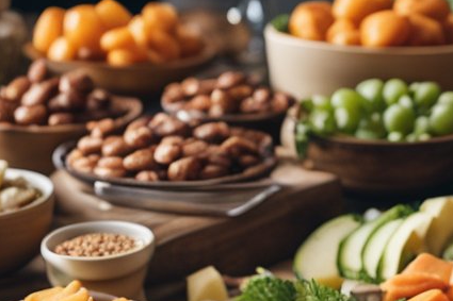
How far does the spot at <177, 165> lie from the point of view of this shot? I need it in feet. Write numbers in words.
five feet
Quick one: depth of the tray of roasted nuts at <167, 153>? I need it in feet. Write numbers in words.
five feet
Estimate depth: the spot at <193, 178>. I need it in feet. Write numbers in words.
five feet
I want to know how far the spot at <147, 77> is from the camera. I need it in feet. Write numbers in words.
five feet
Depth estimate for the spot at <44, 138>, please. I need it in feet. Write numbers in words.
five feet
